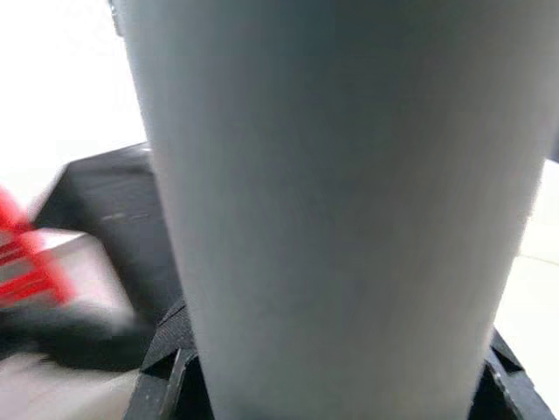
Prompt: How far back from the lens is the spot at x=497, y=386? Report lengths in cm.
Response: roughly 6.3 cm

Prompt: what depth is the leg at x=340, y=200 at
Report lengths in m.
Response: roughly 0.043 m

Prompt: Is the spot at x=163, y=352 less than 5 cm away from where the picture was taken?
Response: no

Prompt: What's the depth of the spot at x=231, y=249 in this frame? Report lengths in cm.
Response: roughly 5.0 cm

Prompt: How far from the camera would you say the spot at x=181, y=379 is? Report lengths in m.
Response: roughly 0.063 m

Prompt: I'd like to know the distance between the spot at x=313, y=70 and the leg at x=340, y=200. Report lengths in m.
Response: roughly 0.015 m

